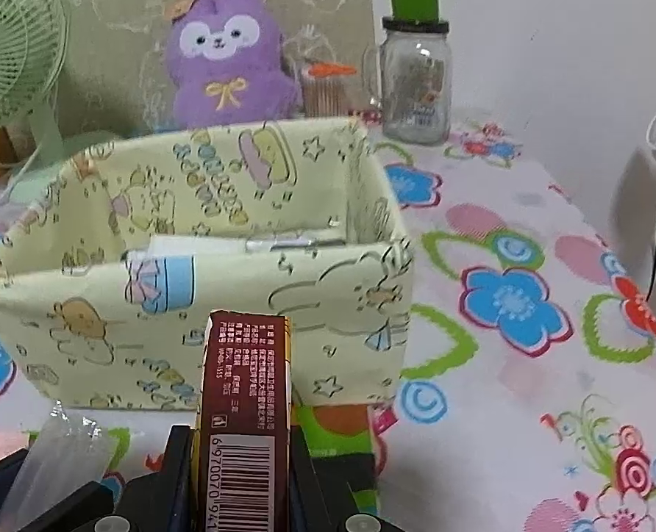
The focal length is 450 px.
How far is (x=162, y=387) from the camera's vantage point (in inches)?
7.85

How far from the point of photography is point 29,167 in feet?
1.558

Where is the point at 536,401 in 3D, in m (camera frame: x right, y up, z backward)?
(0.117, -0.068, -0.222)

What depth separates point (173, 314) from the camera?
0.168 meters

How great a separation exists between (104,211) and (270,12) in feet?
1.241

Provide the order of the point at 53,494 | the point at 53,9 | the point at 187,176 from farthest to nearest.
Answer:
the point at 53,9 → the point at 187,176 → the point at 53,494

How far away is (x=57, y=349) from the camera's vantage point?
17.9 cm

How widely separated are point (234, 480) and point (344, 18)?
575 millimetres

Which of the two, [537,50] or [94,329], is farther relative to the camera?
[537,50]

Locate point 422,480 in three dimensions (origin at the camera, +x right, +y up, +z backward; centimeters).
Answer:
(4.7, -9.6, -18.9)

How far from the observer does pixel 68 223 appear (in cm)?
24.4

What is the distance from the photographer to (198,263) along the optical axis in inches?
6.29

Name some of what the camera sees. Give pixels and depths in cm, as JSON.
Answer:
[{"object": "carton", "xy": [246, 469], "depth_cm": 8.8}]

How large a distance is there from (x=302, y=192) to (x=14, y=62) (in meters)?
0.313

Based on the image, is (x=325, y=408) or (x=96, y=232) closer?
(x=325, y=408)

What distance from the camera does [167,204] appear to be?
0.982 feet

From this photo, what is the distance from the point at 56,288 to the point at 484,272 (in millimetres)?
266

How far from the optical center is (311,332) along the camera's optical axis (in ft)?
0.596
